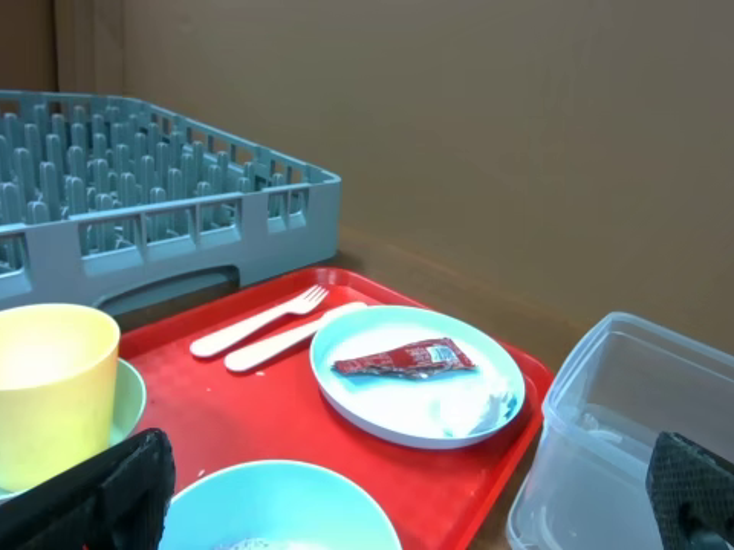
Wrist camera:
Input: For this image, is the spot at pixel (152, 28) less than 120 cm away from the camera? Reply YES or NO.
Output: YES
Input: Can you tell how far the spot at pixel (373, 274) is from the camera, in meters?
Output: 0.615 m
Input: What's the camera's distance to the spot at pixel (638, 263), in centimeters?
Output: 53.3 cm
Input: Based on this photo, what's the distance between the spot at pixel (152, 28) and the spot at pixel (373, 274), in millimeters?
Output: 643 mm
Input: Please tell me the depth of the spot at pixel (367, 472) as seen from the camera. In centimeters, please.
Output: 33.0 cm
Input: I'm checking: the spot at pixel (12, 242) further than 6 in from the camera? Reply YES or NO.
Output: YES
